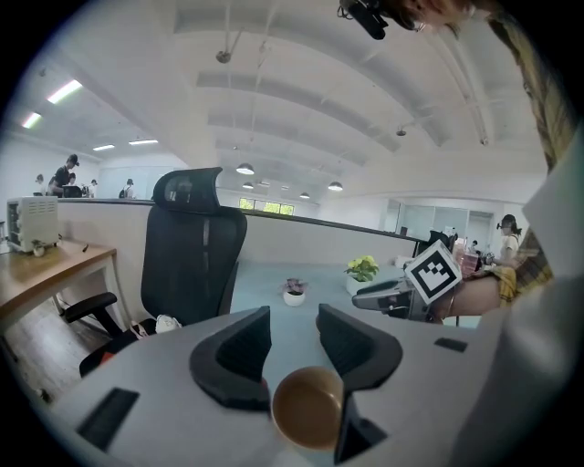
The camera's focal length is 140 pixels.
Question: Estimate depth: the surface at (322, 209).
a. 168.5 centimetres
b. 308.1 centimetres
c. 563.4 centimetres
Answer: c

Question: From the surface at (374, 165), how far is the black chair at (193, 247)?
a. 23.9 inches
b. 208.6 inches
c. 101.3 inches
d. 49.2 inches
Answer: b

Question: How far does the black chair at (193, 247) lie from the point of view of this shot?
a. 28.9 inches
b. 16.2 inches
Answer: b

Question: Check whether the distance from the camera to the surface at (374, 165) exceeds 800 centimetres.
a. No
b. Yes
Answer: a

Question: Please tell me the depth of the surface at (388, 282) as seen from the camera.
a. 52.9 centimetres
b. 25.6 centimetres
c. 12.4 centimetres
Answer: b

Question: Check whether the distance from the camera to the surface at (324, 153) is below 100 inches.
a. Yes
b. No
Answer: b

